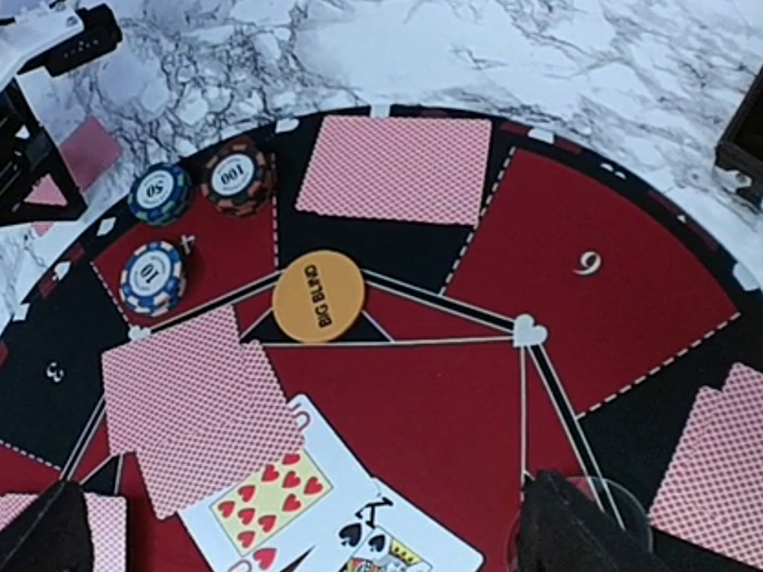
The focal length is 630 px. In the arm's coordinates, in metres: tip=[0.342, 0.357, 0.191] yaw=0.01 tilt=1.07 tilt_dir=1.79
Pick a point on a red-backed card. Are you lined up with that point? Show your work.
Red-backed card: at (377, 169)
Going straight down, the gripper lands at: (456, 537)
Gap right in the image ≈ -0.021 m
Gap up in the image ≈ 0.191 m
Image right, in the arm's axes = (cos(yaw), sin(yaw)) = (cos(0.01), sin(0.01)) = (1.000, 0.010)
Image up, in the arm's axes = (-sin(yaw), cos(yaw)) = (-0.010, 1.000)
Move = gap right × image right + gap up × image up = -0.021 × (1.000, 0.010) + 0.191 × (-0.010, 1.000) = (-0.023, 0.191) m
Goal = tip + move = (0.342, 0.357) + (-0.023, 0.191) = (0.319, 0.548) m
Distance to move = √((-0.023)² + 0.191²) = 0.192 m
Lined up (within 0.02 m)? 0.192 ≥ 0.02, so no
